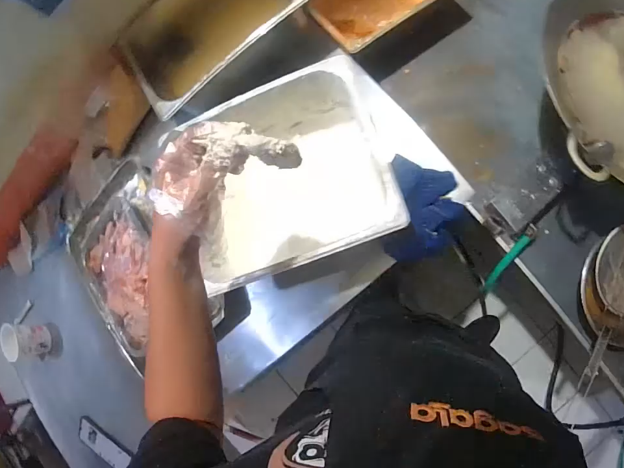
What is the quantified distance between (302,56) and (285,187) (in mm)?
236

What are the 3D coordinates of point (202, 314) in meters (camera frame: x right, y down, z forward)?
(-0.122, 0.088, 0.423)

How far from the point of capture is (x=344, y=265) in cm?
65.7

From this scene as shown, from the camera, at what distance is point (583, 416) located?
1.140 meters

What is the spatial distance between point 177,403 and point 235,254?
0.312m

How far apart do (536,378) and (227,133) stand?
1467 mm

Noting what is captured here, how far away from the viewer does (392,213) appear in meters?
0.508

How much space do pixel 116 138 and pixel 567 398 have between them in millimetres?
1691

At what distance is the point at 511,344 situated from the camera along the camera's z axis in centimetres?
130.2

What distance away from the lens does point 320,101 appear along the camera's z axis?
0.616m

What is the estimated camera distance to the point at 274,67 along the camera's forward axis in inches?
25.71

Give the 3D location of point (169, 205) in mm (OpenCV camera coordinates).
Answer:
(-130, -25, 345)

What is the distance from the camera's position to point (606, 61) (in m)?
0.563

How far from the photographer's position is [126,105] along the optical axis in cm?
73.5

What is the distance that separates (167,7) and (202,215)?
1.901ft

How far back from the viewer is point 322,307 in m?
0.671

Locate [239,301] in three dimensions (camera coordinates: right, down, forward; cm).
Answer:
(-13.0, 11.9, 69.2)
